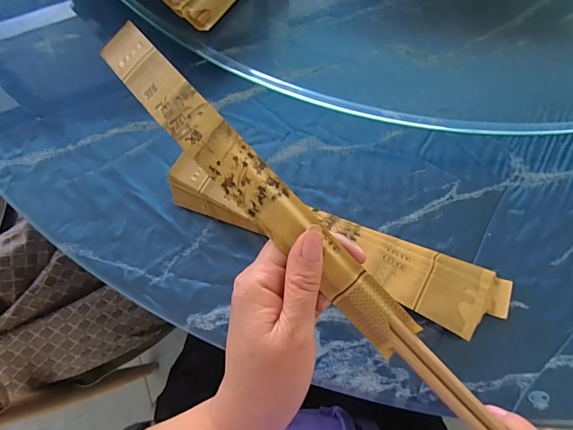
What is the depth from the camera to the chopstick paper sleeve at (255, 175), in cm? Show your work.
Edge pixels: (110, 39), (393, 336)
Physical size across the line of sight ≈ 24.5 cm
Size in pixels = √((393 - 110)² + (336 - 39)²) = 410 px
Focal length ≈ 380 px
Distance = focal length × physical size / size in pixels = 380 × 24.5 / 410 = 22.7 cm
